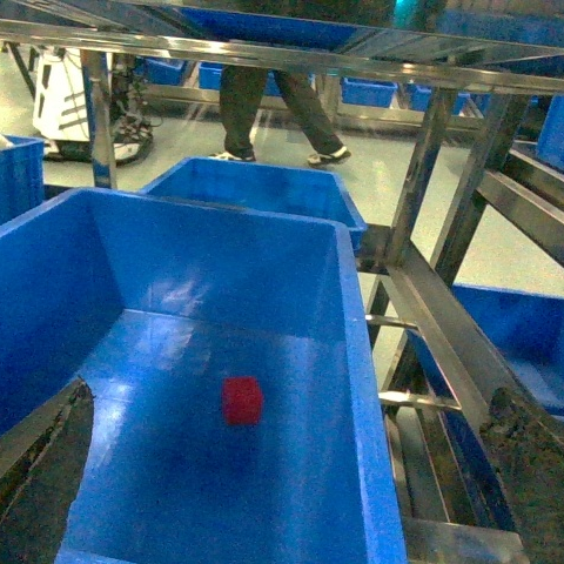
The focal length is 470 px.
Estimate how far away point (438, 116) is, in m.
0.900
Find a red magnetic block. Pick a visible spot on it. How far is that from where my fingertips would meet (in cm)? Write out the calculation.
Where the fingertips would meet: at (289, 398), depth ~ 10.1 cm
Red magnetic block: at (241, 394), depth ~ 48.7 cm
Forward = object depth - fingertip depth = 48.7 - 10.1 = 38.6 cm
Right of the fingertips ~ -1.5 cm
Down from the fingertips ~ 8.3 cm
Total distance = sqrt(forward**2 + right**2 + down**2) = sqrt(38.6**2 + (-1.5)**2 + 8.3**2) = 39.5 cm
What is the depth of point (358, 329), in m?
0.361
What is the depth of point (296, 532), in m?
0.390
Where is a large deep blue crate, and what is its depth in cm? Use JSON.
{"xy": [235, 185], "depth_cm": 101.4}
